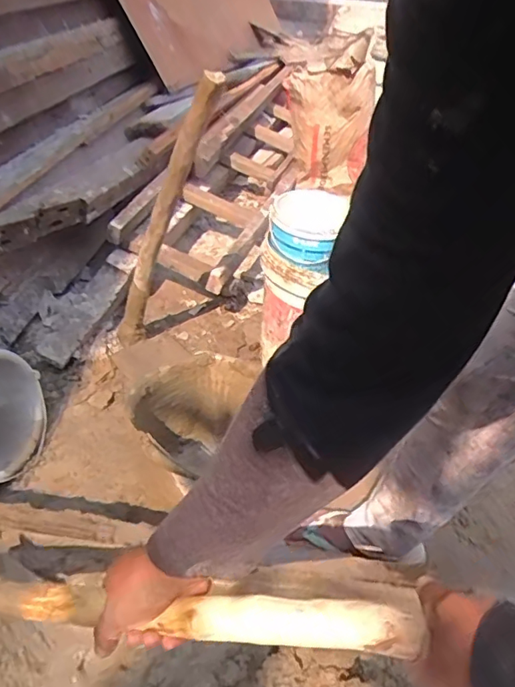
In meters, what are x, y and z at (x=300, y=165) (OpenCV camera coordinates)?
(0.162, -0.667, 1.996)

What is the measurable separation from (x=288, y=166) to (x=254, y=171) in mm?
296

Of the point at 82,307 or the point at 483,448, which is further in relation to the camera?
the point at 82,307

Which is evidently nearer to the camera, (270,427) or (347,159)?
(270,427)

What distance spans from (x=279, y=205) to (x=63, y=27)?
138.1 cm

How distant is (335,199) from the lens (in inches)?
45.21

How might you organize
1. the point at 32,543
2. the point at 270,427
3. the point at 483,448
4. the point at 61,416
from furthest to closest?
1. the point at 61,416
2. the point at 32,543
3. the point at 483,448
4. the point at 270,427

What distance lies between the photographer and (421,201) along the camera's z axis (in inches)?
10.98

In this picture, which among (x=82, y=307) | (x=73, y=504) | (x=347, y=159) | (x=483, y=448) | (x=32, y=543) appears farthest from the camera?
(x=347, y=159)

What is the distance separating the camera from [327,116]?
185.3 cm

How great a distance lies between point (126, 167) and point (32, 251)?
0.453 metres

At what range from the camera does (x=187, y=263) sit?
1485mm

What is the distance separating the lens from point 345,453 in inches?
14.19

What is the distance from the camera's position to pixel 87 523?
83.7 cm

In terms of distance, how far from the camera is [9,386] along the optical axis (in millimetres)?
1117

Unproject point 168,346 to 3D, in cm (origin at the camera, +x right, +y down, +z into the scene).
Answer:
(-23.5, 0.8, 140.2)

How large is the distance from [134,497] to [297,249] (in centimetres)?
59.4

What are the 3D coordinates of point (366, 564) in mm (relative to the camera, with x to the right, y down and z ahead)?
(164, 332, 798)

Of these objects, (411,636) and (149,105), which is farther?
(149,105)

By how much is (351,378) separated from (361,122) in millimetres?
1723

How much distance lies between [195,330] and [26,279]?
0.459 metres

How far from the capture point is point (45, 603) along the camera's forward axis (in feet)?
1.771

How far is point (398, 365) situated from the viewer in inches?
12.66
